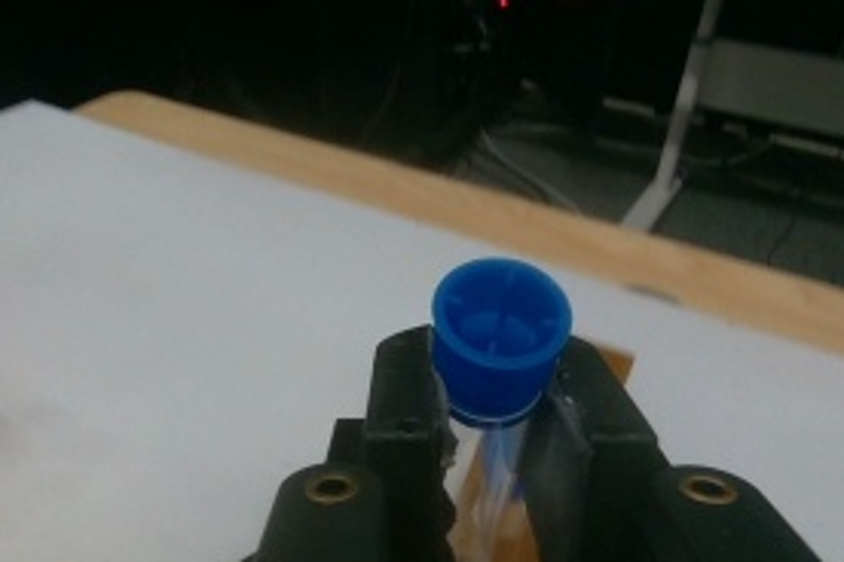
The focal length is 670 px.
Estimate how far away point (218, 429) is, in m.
0.309
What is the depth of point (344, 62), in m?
1.541
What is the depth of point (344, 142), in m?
1.673
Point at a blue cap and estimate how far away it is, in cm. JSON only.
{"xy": [503, 316], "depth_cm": 7.4}
